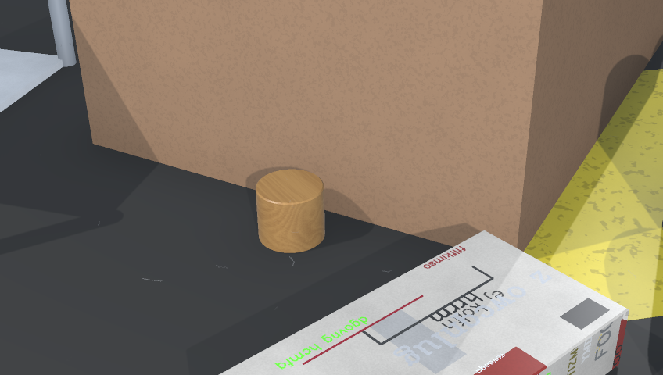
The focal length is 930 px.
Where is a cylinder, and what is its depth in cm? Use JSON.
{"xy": [290, 210], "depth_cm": 50.3}
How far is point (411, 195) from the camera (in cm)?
51.9
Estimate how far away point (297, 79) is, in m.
0.521
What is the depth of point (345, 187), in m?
0.540
